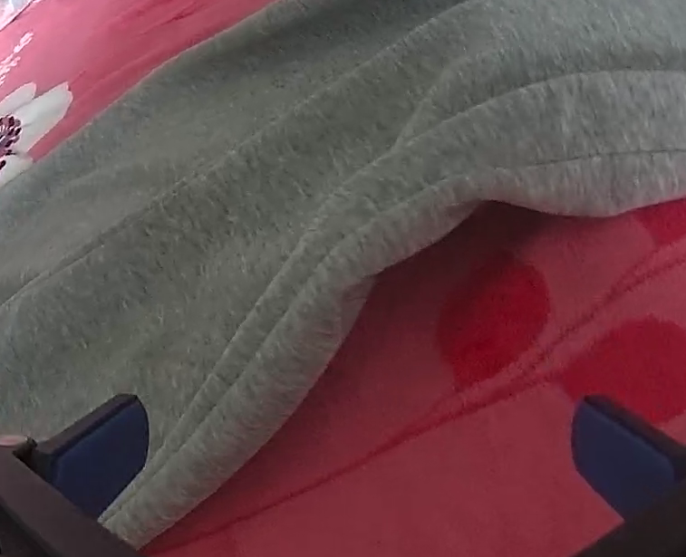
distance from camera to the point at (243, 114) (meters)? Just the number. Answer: 0.388
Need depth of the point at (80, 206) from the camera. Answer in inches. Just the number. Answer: 17.0
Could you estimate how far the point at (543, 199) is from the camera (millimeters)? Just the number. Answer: 227
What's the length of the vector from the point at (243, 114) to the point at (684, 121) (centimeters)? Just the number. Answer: 25.1
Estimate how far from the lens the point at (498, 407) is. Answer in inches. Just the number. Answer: 9.1
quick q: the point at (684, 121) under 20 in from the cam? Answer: Yes.
